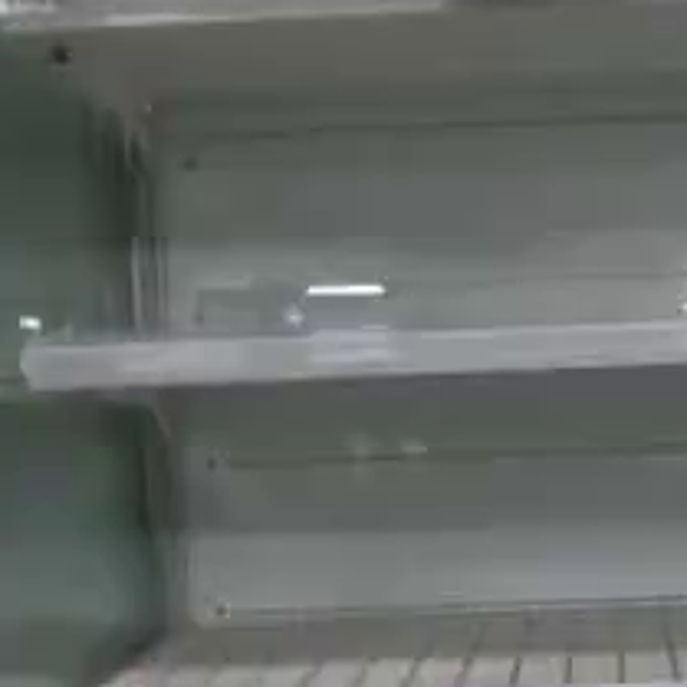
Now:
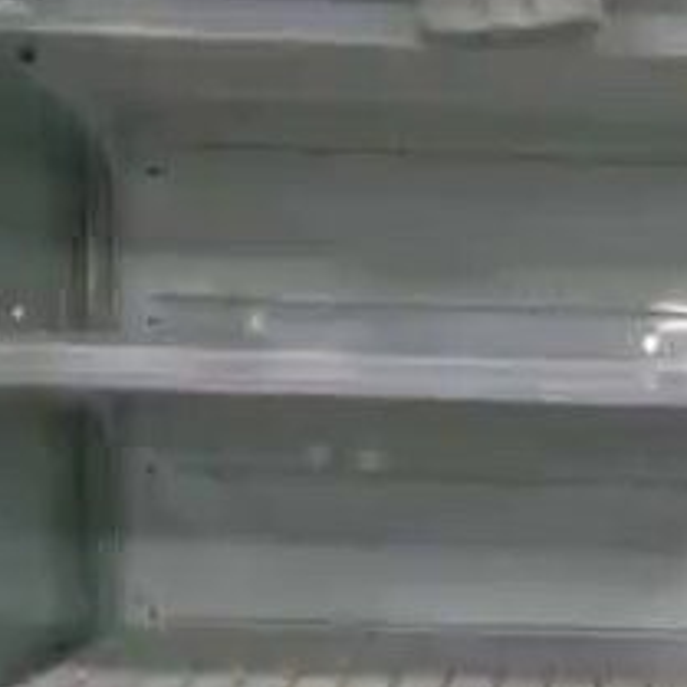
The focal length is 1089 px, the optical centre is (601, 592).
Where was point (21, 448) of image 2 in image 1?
[80, 453]
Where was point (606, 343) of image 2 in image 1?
[655, 303]
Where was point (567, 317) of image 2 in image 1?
[613, 281]
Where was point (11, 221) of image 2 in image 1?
[54, 226]
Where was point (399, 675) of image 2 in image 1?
[471, 655]
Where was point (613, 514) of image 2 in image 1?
[673, 479]
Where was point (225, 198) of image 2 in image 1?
[262, 187]
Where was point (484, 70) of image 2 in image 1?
[516, 31]
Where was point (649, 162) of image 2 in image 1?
out of view
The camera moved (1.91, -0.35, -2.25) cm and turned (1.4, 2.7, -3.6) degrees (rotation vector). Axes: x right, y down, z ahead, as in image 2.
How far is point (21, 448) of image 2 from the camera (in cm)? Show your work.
Same point in image 1: (80, 453)
Lens distortion: small
With the camera's turn undone = (80, 453) rotated by (-1.4, -2.7, 3.6) degrees = (27, 442)
Parallax in x = 27 − 21 = 6 px, too small to triangulate
Depth by eye ≈ 125.6 cm
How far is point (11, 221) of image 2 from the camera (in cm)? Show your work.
Same point in image 1: (54, 226)
Lens distortion: small
With the camera's turn undone = (54, 226) rotated by (-1.4, -2.7, 3.6) degrees = (17, 211)
Parallax in y = 211 − 221 = -10 px
Pixels from centre = 211 − 592 = -381 px
Depth = (focal length × move down − pixels from centre × move ahead) ÷ parallax = (1089 × (-0.35) − (-381) × (-2.25)) ÷ (-10) = (-381.15 − 857.25) ÷ (-10) = -1238.4 ÷ (-10) = 123.8 cm
